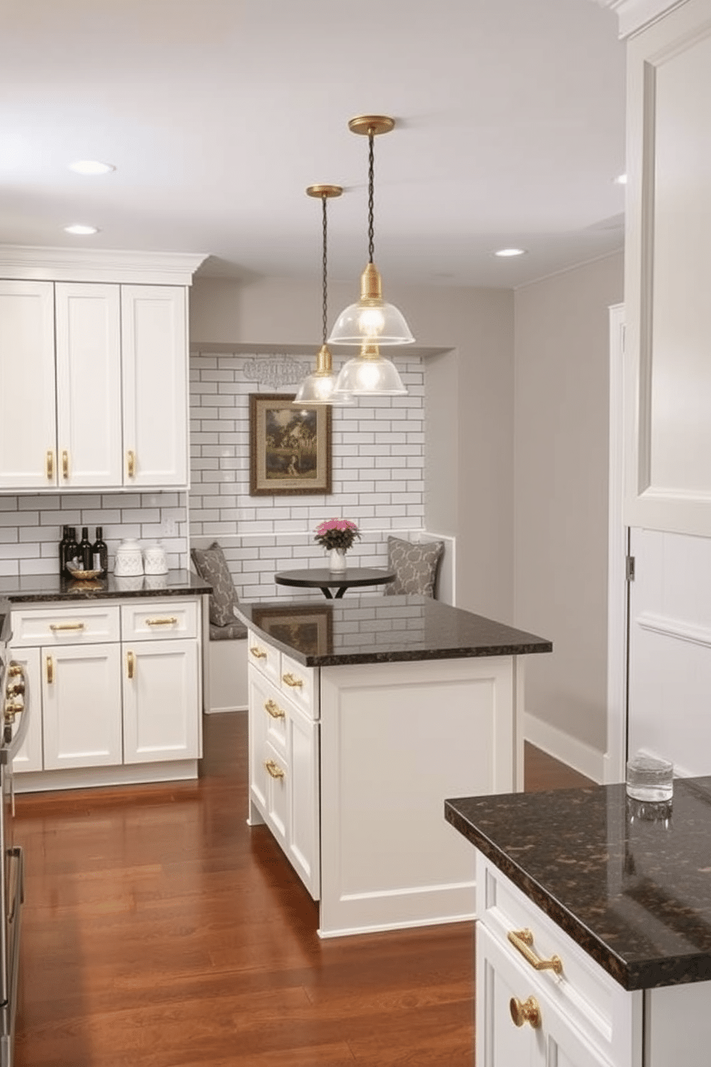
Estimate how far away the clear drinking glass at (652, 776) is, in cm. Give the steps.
Endpoints: (645, 751), (645, 802)
Physical size ~ 9.3 cm
Size in pixels = 802 - 751 = 51 px
Focal length ~ 1110 px
Depth = focal length * physical size / size in pixels = 1110 * 9.3 / 51 = 202.4 cm
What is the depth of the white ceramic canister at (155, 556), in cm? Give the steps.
Endpoints: (156, 541), (156, 575)
Physical size ~ 17.2 cm
Size in pixels = 575 - 541 = 34 px
Depth = focal length * physical size / size in pixels = 1110 * 17.2 / 34 = 561.5 cm
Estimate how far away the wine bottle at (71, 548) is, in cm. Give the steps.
Endpoints: (65, 526), (66, 577)
Physical size ~ 26.4 cm
Size in pixels = sqrt((66 - 65)**2 + (577 - 526)**2) = 51 px
Depth = focal length * physical size / size in pixels = 1110 * 26.4 / 51 = 574.6 cm
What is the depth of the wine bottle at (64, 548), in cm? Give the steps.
Endpoints: (65, 525), (63, 577)
Physical size ~ 27.2 cm
Size in pixels = sqrt((65 - 63)**2 + (577 - 525)**2) = 52 px
Depth = focal length * physical size / size in pixels = 1110 * 27.2 / 52 = 580.6 cm
